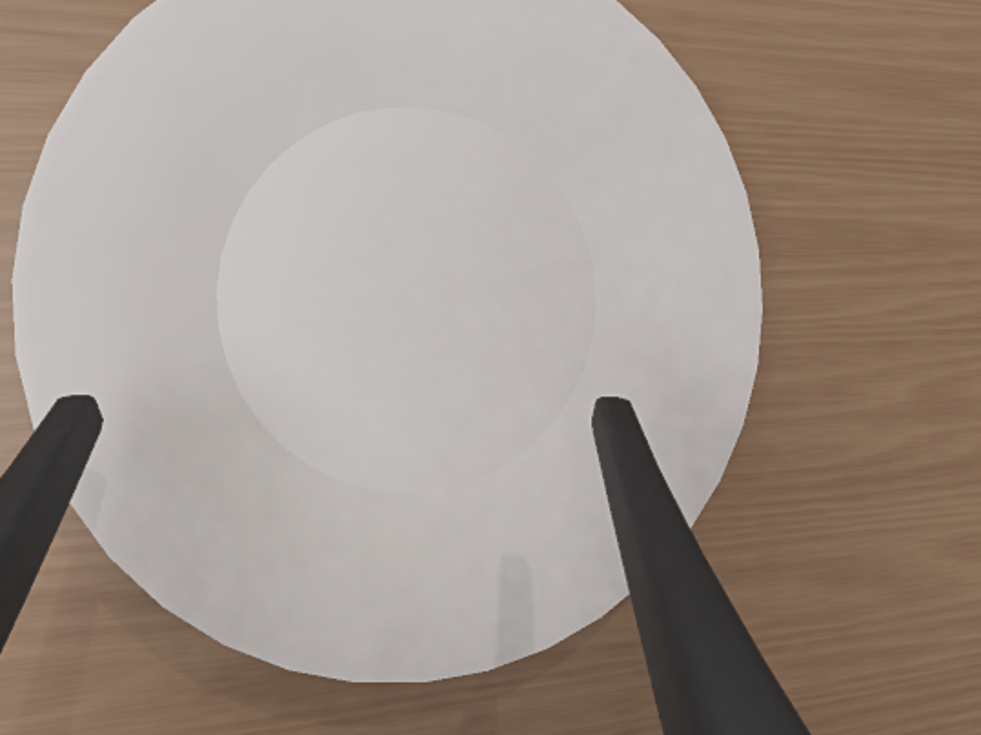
### How far forward of the tool tip is the plate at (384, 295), along the tool axis (centimetres)?
4.5

### Would the tool's pointing direction hit within 3 cm of the plate?
yes

### With a tolerance of 3 cm, is the gripper pointed at the point at (610, 297)?
no

### Is the point at (536, 426) less than 4.4 cm away from the gripper tips or not?
no

### How far must the end effector move forward until its tips are level with the point at (610, 297) (centimetres)?
5.3

